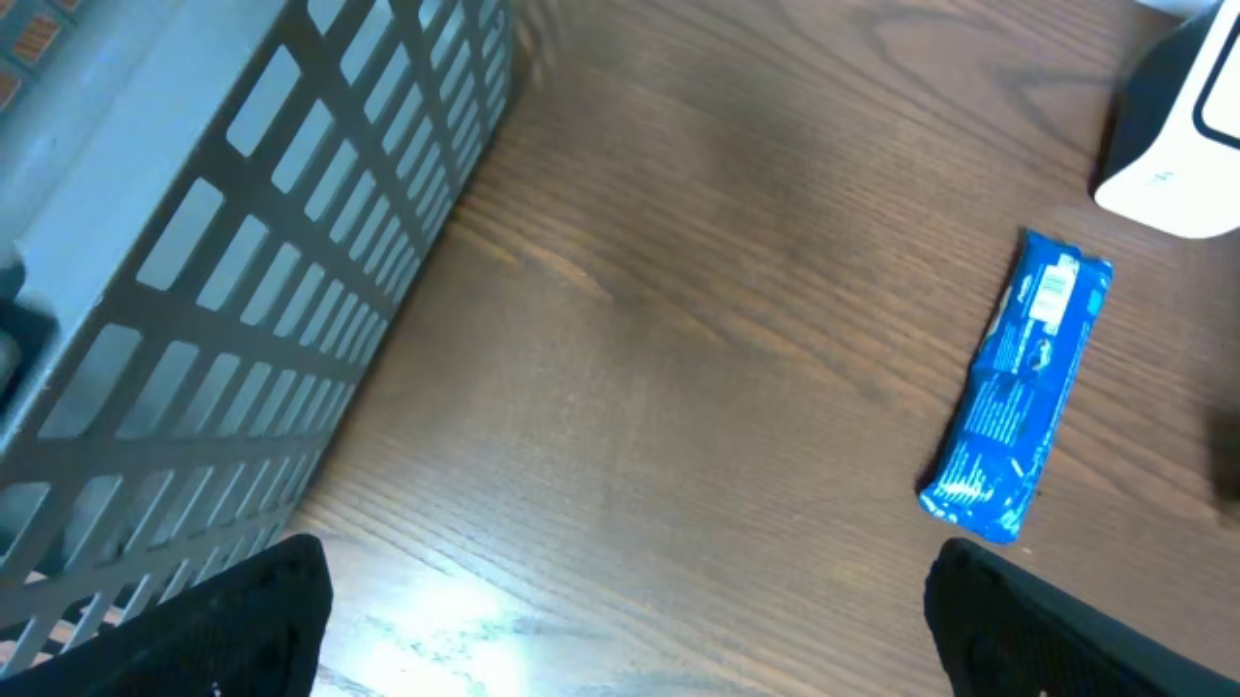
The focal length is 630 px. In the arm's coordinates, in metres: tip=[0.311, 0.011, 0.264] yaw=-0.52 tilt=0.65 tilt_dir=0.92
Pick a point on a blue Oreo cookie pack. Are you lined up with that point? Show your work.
Blue Oreo cookie pack: pixel (1022, 374)
Spot straight below the gripper: (573, 496)
Offset right in the picture ~ 0.263 m
Offset up in the picture ~ 0.072 m
Picture right, in the arm's axes = (cos(yaw), sin(yaw)) = (cos(-0.52), sin(-0.52)) = (0.868, -0.497)
Picture up, in the arm's axes = (-sin(yaw), cos(yaw)) = (0.497, 0.868)
Move = offset right * picture right + offset up * picture up = 0.263 * (0.868, -0.497) + 0.072 * (0.497, 0.868) = (0.264, -0.068) m
Goal = tip + move = (0.311, 0.011) + (0.264, -0.068) = (0.575, -0.057) m
Length of the move = sqrt(0.264**2 + (-0.068)**2) = 0.273 m
Lined up (within 0.02 m)? 0.273 >= 0.02, so no
